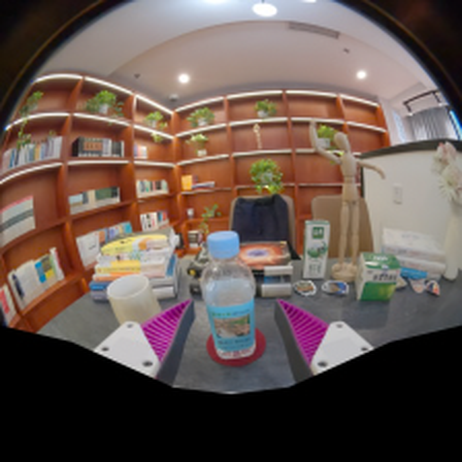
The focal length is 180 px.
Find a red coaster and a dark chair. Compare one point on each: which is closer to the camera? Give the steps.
Red coaster: pixel (260, 345), depth ≈ 21.9 cm
Dark chair: pixel (262, 217), depth ≈ 96.7 cm
Depths: 21.9 < 96.7
Answer: red coaster
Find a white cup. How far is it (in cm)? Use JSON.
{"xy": [133, 300], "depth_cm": 21.6}
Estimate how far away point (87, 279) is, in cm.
104.1
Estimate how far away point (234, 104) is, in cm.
209.3
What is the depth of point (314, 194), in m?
2.142
